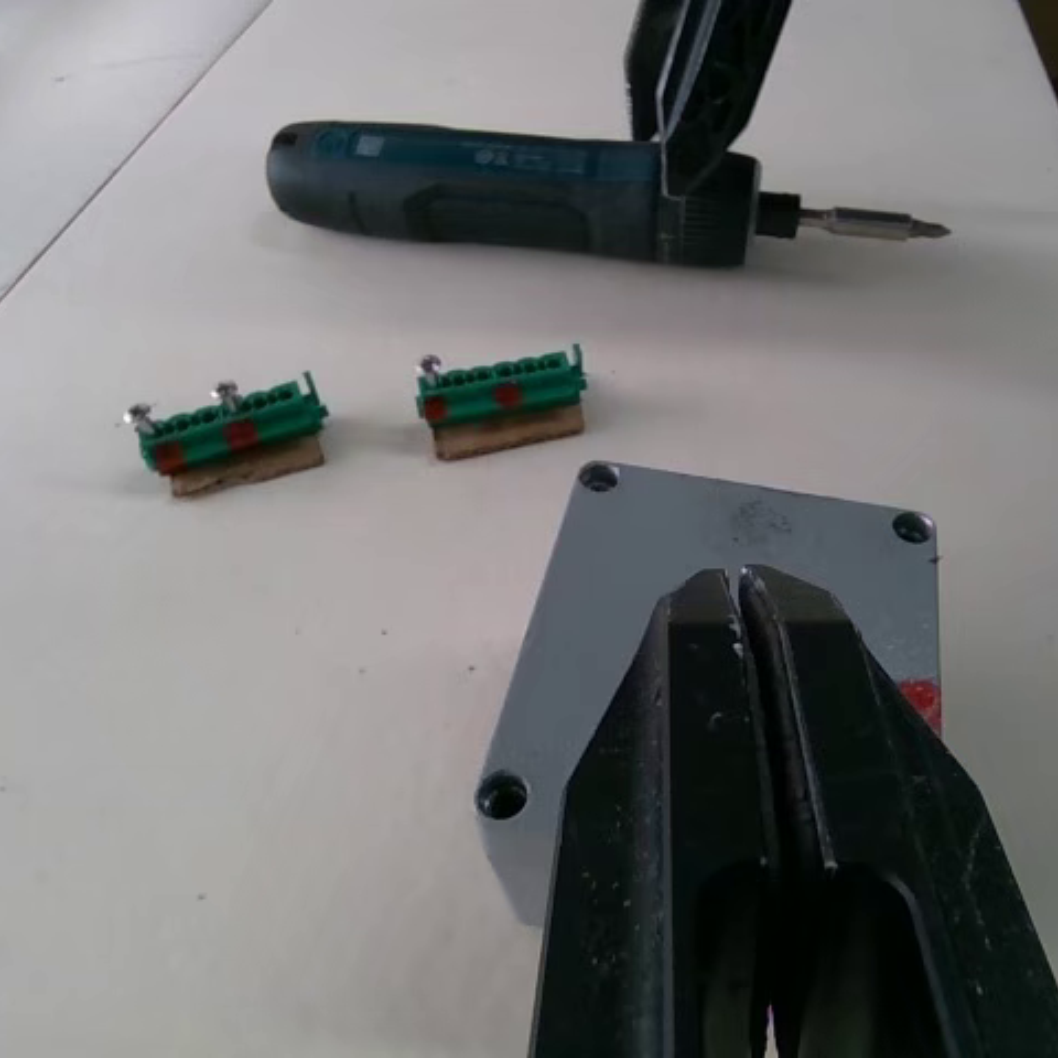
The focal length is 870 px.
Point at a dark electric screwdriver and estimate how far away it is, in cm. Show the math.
Pixel: (397, 181)
Edges: (266, 167), (945, 227)
Apparent size = sqrt((945 - 266)**2 + (227 - 167)**2) = 682 px
Real size ~ 23.8 cm
Distance from the camera = focal length * real size / apparent size = 870 * 23.8 / 682 = 30.4 cm
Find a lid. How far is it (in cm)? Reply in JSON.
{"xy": [697, 54], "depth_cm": 23.9}
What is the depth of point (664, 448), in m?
0.257
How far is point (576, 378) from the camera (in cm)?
25.5
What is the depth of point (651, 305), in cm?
29.5
